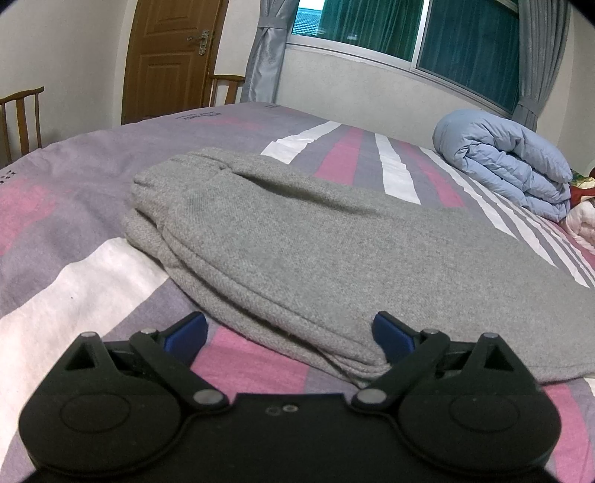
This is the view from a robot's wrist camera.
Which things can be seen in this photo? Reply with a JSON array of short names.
["folded cloth garment", "bed", "striped bedding", "rolled-up quilt", "door", "window", "curtains", "wooden chairs", "robot gripper"]

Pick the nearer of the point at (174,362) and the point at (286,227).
The point at (174,362)

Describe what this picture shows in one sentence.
A black gripper with blue-tipped fingers is at the edge of a folded grey piece of clothing lying on a bed with striped bedding, with a window and a door behind.

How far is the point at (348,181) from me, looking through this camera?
36.8 cm

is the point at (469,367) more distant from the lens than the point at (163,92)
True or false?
False

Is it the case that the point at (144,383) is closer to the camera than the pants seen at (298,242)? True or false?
True

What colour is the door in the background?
Brown

